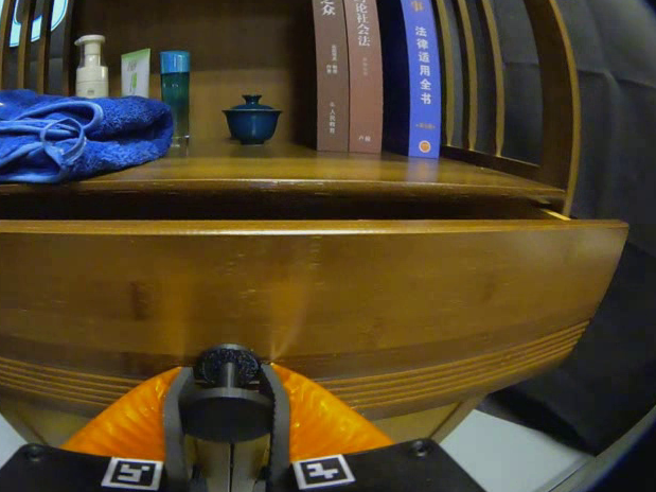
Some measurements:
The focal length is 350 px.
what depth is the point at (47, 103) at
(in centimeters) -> 15.9 centimeters.
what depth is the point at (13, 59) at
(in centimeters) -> 22.0 centimeters.
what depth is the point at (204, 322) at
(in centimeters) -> 12.8 centimeters.
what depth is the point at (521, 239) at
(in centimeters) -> 15.4 centimeters.
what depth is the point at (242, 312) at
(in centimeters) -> 13.0 centimeters.
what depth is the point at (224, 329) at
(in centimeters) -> 13.0 centimeters.
